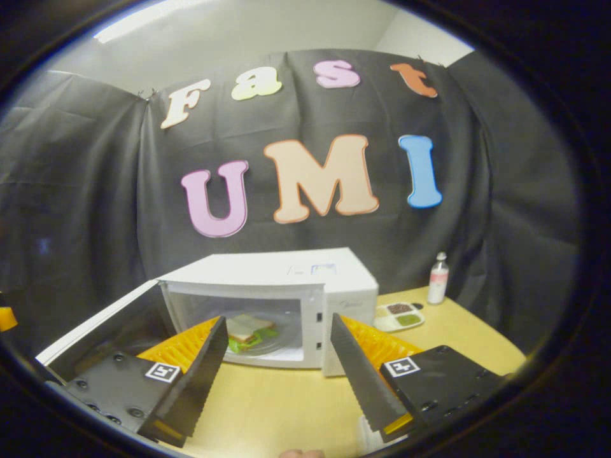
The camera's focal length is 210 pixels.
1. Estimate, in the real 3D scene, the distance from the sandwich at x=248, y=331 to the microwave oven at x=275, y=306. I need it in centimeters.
13.7 centimeters
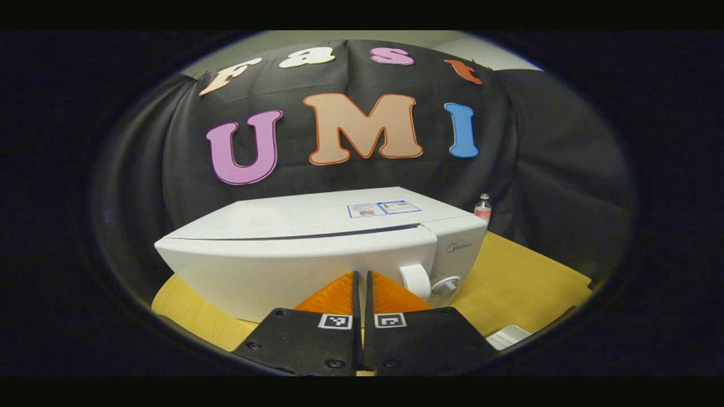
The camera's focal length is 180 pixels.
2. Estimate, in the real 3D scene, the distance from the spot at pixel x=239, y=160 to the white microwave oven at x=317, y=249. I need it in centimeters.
55.6 centimeters
